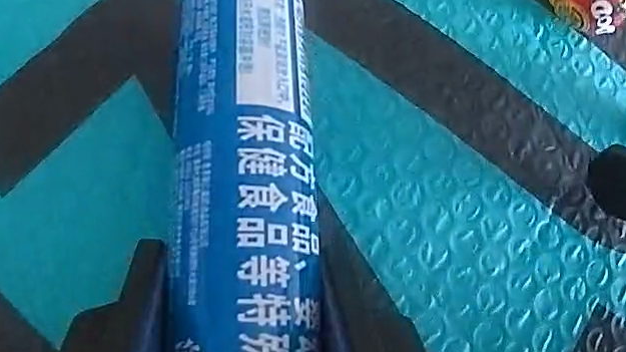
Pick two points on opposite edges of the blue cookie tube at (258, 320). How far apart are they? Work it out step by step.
Real size ≈ 2.6 cm
Edges: (168, 320), (320, 320)
Size in pixels = 320 − 168 = 152 px
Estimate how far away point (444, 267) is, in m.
0.130
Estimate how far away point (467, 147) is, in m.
0.144
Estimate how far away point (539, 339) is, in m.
0.122
